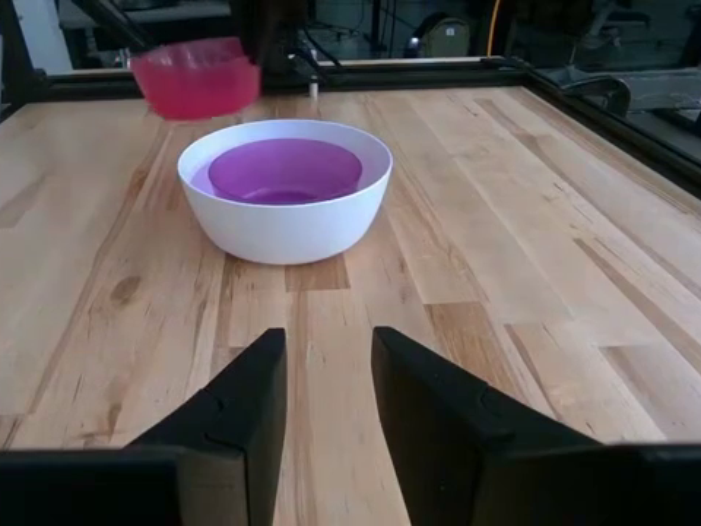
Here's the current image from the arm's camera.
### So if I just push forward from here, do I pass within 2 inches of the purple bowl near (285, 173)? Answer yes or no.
yes

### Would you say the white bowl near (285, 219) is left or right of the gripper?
left

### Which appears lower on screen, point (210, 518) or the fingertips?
point (210, 518)

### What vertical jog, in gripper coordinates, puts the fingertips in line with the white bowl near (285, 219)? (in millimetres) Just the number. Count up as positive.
-26

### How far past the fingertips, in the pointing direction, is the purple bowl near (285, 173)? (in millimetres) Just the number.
330

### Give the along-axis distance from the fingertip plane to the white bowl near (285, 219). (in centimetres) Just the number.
21

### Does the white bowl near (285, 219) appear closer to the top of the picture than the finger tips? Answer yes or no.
yes

